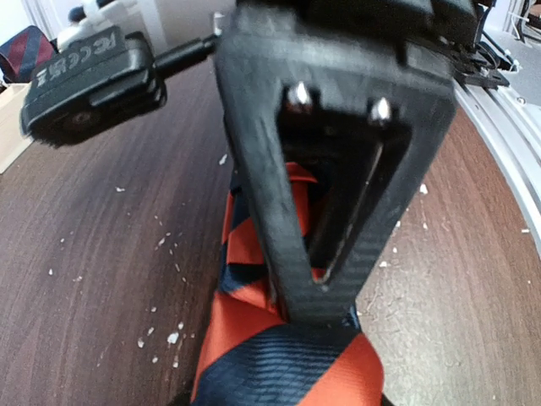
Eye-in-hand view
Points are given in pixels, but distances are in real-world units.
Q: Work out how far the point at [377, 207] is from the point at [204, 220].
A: 0.093 metres
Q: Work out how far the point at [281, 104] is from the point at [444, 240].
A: 0.109 metres
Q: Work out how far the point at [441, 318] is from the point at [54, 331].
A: 0.183 metres
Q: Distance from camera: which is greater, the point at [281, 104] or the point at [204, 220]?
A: the point at [204, 220]
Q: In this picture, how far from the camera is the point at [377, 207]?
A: 0.073 metres
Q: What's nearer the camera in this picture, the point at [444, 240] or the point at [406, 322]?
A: the point at [406, 322]
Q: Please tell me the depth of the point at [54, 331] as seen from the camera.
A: 0.105 metres
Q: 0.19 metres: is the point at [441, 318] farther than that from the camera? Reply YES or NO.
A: NO
